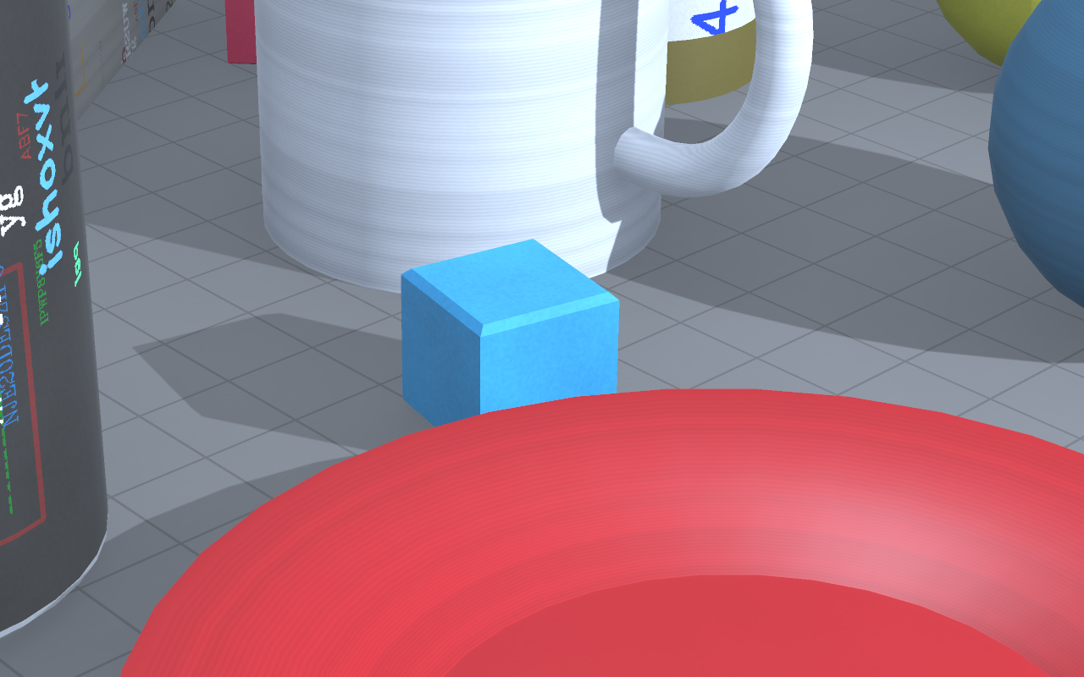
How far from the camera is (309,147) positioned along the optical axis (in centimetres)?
44.7

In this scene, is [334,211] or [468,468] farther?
[334,211]

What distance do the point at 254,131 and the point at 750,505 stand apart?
0.192 m

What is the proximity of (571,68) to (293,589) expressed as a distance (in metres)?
0.134

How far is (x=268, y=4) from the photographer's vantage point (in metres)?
0.445

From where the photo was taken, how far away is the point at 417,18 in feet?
1.392

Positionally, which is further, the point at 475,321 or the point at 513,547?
the point at 475,321

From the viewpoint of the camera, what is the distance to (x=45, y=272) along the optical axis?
0.329 meters

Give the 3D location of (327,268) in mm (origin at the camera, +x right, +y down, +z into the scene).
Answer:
(-41, -13, 456)

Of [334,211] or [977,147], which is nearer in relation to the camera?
[334,211]

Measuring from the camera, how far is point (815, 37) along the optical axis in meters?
0.576

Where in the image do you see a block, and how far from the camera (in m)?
(504, 332), 0.383 m

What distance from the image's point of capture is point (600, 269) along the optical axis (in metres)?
0.458

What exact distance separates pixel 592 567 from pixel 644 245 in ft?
0.406

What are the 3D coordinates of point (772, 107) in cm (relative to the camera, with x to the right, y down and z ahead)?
(4.1, -4.1, 42.5)

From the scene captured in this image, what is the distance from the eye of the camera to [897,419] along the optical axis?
1.242 ft

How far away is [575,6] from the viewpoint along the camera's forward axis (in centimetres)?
42.9

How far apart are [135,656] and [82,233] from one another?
0.063 meters
